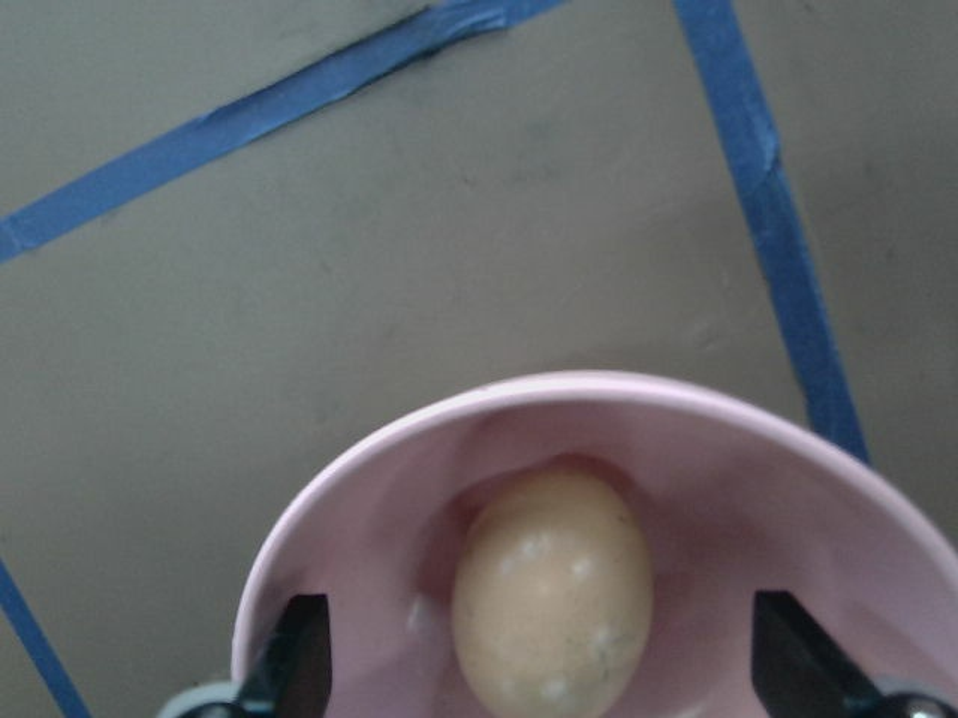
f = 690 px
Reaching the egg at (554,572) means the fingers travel 2 mm to the right, 18 mm up and 21 mm back.
